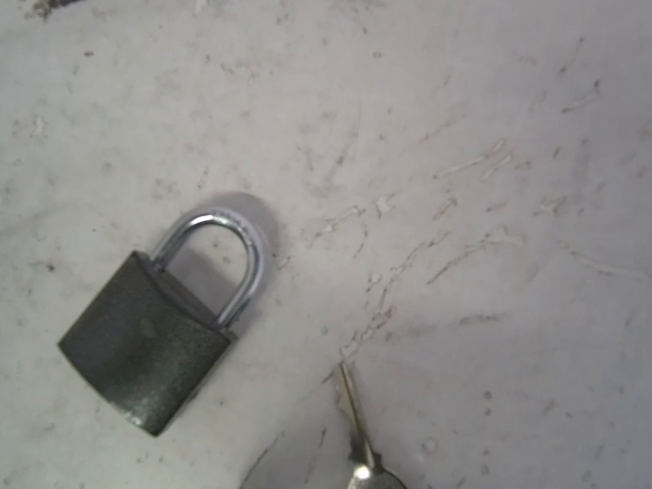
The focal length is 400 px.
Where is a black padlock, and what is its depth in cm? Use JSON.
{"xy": [146, 343], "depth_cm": 9.2}
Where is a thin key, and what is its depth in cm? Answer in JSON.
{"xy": [361, 456], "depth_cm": 10.0}
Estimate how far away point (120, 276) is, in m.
0.09
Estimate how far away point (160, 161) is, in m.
0.11
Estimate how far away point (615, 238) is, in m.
0.10
